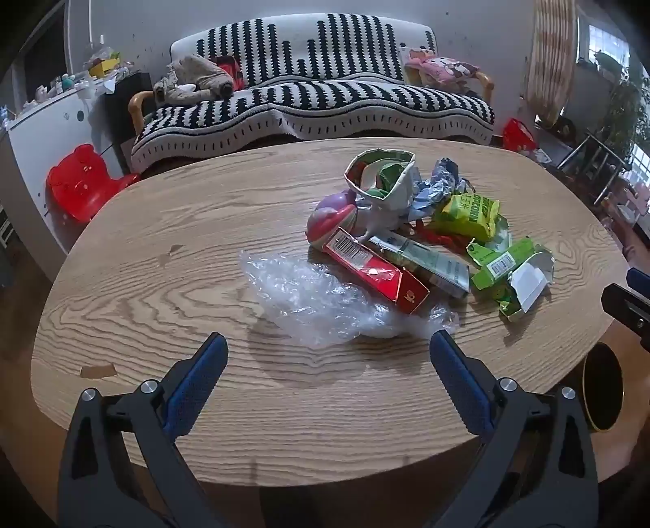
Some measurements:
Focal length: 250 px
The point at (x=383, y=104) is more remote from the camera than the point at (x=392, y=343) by 24 in.
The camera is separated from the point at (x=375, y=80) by 42 in.
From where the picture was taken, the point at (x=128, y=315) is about 8 in away.
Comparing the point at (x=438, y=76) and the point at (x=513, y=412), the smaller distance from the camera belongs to the point at (x=513, y=412).
